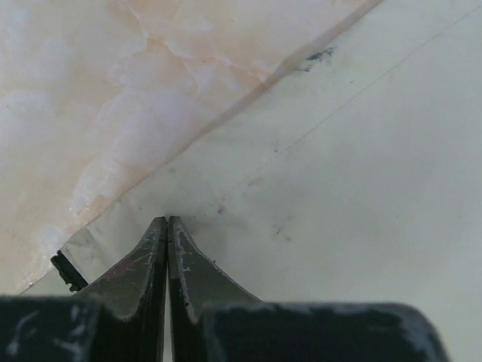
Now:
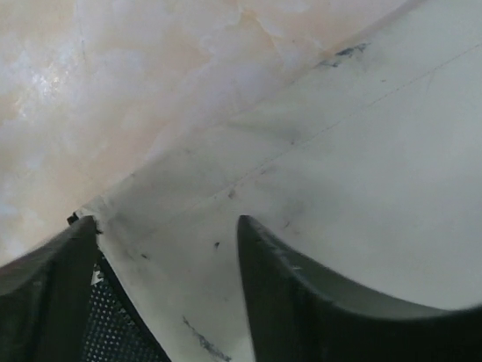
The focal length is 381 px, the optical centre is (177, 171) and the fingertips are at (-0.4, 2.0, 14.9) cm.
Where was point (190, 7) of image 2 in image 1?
[93, 37]
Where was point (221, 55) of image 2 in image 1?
[133, 84]
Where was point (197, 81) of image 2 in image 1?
[113, 114]
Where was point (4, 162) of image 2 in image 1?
out of view
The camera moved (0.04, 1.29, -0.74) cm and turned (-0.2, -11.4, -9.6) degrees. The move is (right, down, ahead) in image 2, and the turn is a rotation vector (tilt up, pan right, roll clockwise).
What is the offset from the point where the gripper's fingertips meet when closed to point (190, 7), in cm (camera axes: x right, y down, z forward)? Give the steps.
Same point in image 1: (93, 37)
Lens distortion: small
Without the rotation = (93, 37) rotated by (0.2, 11.4, 9.6) degrees = (193, 32)
Parallax in y = 32 - 7 = 25 px
Pixels from centre = 32 - 171 = -139 px
Depth = (focal length × move down - pixels from centre × move ahead) / parallax = (381 × 1.29 - (-139) × (-0.74)) / 25 = (491.49 - 102.86) / 25 = 388.63 / 25 = 15.5 cm
Right of the camera = (x - centre x) × depth / focal length = (190 - 177) × 15.5 / 381 = 0.5 cm
Down from the camera = (y - centre y) × depth / focal length = (7 - 171) × 15.5 / 381 = -6.7 cm
From the fingertips = (right, down, depth) - fingertips = (0.5, -6.7, 15.5) - (-0.4, 2.0, 14.9) = (0.9, -8.7, 0.6) cm
Is that point where the fingertips would close? no
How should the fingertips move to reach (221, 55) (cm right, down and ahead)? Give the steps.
Same point in image 1: (133, 84)
Lens distortion: small
Without the rotation = (133, 84) rotated by (0.2, 11.4, 9.6) degrees = (224, 83)
Parallax in y = 83 - 55 = 28 px
Pixels from centre = 83 - 171 = -88 px
Depth = (focal length × move down - pixels from centre × move ahead) / parallax = (381 × 1.29 - (-88) × (-0.74)) / 28 = (491.49 - 65.12) / 28 = 426.37 / 28 = 15.2 cm
Right of the camera = (x - centre x) × depth / focal length = (221 - 177) × 15.2 / 381 = 1.8 cm
Down from the camera = (y - centre y) × depth / focal length = (55 - 171) × 15.2 / 381 = -4.6 cm
From the fingertips = (right, down, depth) - fingertips = (1.8, -4.6, 15.2) - (-0.4, 2.0, 14.9) = (2.2, -6.6, 0.3) cm
Is that point where the fingertips would close? no
